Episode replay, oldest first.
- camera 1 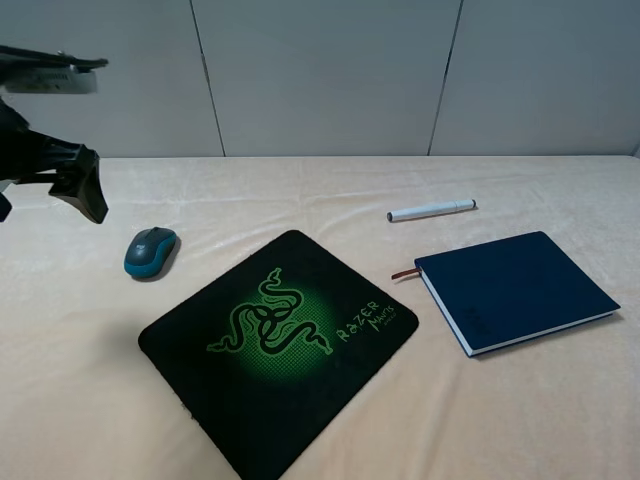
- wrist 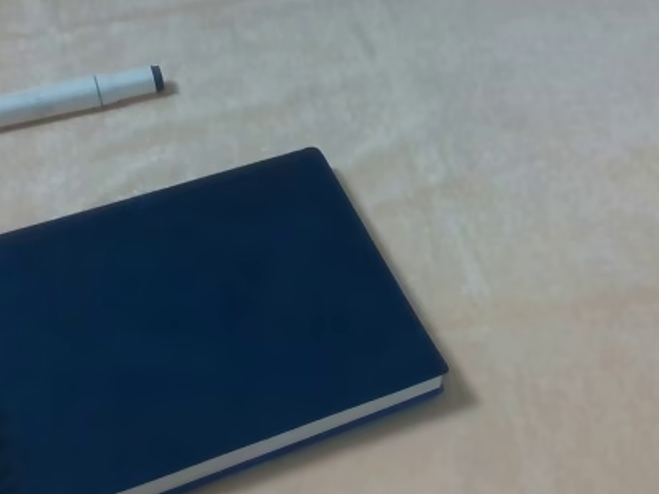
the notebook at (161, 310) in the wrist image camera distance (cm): 42.8
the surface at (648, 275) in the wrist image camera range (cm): 46.4
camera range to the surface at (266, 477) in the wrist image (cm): 39.7
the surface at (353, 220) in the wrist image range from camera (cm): 46.3
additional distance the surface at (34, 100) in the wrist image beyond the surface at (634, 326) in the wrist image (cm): 7.3
